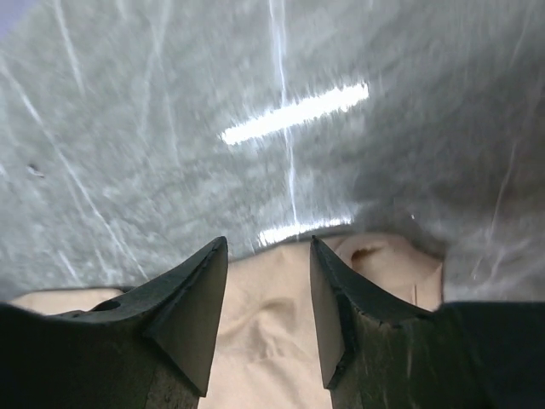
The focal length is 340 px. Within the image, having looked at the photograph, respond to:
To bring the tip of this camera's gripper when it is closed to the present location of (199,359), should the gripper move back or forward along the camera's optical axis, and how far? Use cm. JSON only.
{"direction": "back", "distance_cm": 4.8}

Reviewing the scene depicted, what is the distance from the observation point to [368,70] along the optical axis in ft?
0.459

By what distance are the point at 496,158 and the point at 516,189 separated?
0.015 m

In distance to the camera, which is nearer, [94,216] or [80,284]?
[94,216]

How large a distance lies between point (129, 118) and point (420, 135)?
0.565 feet

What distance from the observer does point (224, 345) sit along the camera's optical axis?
264mm

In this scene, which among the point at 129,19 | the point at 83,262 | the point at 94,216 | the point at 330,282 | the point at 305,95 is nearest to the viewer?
the point at 330,282

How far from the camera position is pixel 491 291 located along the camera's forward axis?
0.154m

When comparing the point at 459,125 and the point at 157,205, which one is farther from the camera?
the point at 157,205

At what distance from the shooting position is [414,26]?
127 millimetres

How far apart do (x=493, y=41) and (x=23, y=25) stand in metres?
0.275

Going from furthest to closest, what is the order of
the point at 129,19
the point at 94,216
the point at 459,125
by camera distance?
the point at 94,216 > the point at 129,19 > the point at 459,125

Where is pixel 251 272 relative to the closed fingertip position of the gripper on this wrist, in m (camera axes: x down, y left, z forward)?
(0.027, 0.013, 0.069)

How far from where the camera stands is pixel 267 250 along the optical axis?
20.5cm

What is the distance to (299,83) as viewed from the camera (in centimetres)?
15.5

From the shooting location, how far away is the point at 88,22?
0.196 meters

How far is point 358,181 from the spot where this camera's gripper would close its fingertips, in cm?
5.3

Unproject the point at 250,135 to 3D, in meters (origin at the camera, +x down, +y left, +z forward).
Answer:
(-0.036, 0.015, 0.178)

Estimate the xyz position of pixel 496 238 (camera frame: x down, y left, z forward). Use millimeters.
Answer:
(15, -94, 144)

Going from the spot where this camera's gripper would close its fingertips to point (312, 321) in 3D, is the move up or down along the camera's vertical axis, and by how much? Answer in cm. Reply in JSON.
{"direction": "down", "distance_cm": 5.7}

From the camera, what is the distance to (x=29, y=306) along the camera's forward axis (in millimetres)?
412

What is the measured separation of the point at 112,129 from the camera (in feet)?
0.732

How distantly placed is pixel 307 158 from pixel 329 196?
0.022 meters

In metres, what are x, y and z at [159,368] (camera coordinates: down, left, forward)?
(0.035, 0.025, 0.069)

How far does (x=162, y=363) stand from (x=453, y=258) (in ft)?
0.448

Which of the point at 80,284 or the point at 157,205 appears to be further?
the point at 80,284

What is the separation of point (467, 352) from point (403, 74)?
0.127m
